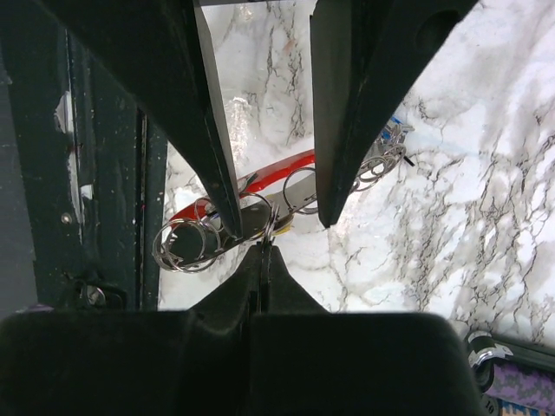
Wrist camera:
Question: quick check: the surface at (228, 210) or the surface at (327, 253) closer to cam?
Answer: surface at (228, 210)

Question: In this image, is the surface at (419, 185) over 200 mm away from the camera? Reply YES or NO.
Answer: YES

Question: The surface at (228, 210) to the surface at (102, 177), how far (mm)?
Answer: 277

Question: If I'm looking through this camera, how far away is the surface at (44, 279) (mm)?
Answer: 401

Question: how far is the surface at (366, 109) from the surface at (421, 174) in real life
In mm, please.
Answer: 227

